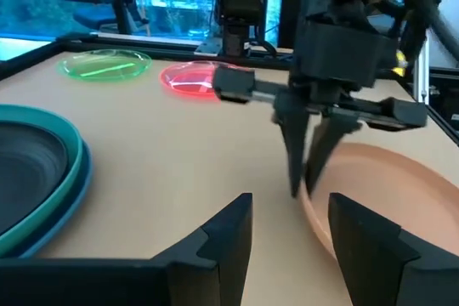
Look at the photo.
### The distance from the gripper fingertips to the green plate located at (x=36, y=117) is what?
approximately 324 mm

